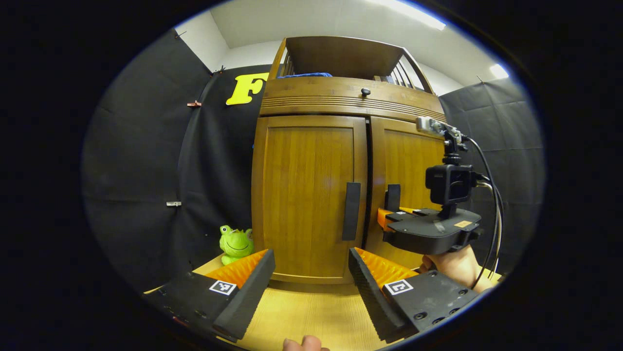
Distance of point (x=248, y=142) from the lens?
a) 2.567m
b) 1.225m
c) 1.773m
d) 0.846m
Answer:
d
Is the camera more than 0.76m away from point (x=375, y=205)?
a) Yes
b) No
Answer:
b
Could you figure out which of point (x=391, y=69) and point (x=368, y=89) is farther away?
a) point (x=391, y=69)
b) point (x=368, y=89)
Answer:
a
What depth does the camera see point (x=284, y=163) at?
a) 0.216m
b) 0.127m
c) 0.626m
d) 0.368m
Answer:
d
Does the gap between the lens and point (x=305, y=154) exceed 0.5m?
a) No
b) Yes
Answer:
a
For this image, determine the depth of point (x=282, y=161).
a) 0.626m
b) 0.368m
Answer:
b
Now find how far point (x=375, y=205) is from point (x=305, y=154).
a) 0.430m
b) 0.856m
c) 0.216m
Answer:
c
